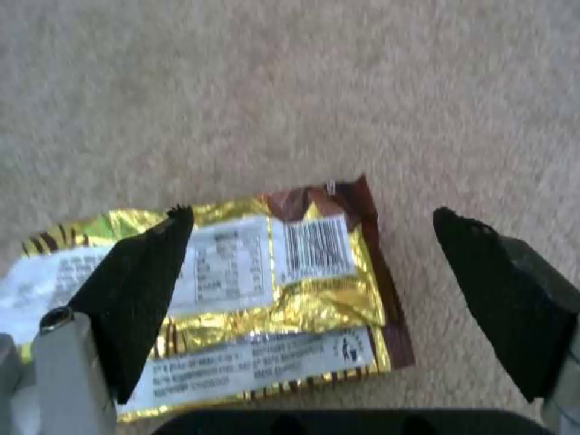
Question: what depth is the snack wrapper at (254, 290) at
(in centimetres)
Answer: 13.6 centimetres

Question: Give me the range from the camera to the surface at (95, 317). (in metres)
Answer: 0.066 metres

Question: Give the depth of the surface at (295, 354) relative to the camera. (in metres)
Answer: 0.130 metres

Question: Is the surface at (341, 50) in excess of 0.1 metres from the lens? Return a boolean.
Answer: True

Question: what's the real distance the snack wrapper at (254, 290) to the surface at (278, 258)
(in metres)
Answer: 0.016 metres

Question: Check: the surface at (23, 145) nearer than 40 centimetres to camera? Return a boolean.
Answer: True

